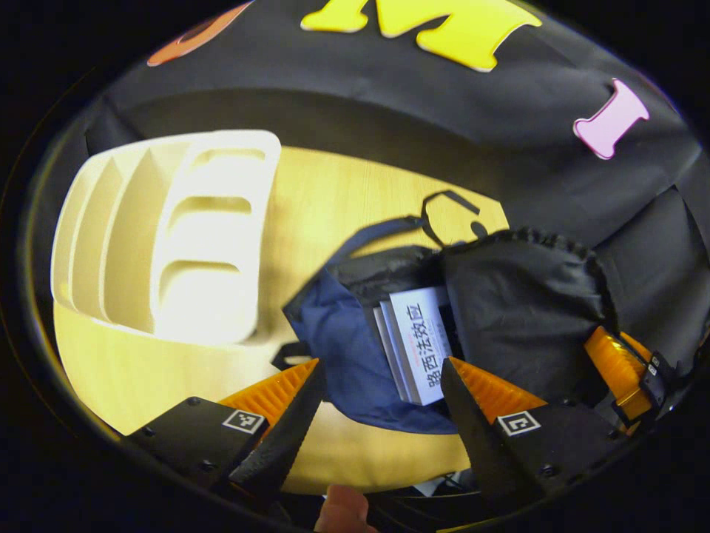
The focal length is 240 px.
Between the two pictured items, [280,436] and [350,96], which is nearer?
[280,436]

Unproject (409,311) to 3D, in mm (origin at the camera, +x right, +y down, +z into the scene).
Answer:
(67, 64, 282)

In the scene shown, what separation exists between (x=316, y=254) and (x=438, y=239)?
0.243m

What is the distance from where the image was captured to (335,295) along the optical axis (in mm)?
306

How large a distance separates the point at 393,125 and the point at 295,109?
8.04 inches

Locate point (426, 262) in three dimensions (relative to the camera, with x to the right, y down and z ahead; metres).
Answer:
(0.098, -0.007, 0.313)

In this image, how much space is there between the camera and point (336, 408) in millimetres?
263

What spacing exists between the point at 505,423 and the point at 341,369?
0.827ft

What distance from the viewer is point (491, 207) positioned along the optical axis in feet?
1.878

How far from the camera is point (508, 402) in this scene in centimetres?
7.4

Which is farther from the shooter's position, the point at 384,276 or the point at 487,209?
the point at 487,209

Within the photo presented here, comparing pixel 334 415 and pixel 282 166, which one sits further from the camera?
pixel 282 166

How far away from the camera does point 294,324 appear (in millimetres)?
288

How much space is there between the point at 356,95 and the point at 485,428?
512 millimetres

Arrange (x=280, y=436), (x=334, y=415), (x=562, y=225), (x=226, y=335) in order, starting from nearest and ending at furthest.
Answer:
(x=280, y=436) < (x=226, y=335) < (x=334, y=415) < (x=562, y=225)

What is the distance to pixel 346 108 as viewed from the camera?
357 millimetres

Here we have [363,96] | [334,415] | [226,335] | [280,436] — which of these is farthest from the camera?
[363,96]

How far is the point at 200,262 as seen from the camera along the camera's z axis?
0.177 m

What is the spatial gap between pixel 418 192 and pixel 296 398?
521mm

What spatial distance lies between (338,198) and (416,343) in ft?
1.070

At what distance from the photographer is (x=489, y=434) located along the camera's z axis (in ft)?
0.185

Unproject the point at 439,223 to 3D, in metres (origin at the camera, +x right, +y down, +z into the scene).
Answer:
(0.181, -0.108, 0.476)

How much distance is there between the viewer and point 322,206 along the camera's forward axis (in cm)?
41.9
